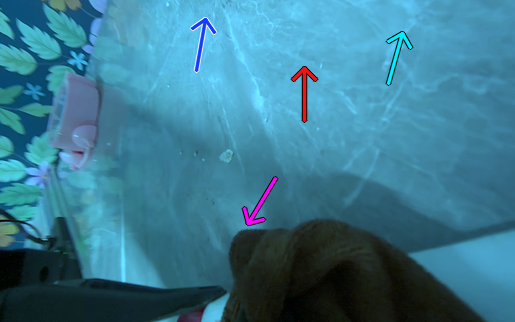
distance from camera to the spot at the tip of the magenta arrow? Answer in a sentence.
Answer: Looking through the camera, the spot at the tip of the magenta arrow is about 128 millimeters away.
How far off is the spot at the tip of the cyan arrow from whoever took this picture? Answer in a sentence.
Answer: From where the picture was taken, the spot at the tip of the cyan arrow is about 96 millimeters away.
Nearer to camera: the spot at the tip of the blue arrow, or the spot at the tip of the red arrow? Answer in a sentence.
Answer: In the comparison between the spot at the tip of the blue arrow and the spot at the tip of the red arrow, the closer to the camera is the spot at the tip of the red arrow.
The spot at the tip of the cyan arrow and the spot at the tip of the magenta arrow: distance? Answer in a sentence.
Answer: A string stretched from the spot at the tip of the cyan arrow to the spot at the tip of the magenta arrow would measure 109 millimeters.
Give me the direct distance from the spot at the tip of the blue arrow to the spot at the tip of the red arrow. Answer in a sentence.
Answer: The spot at the tip of the red arrow lies at a distance from the spot at the tip of the blue arrow of about 120 millimeters.
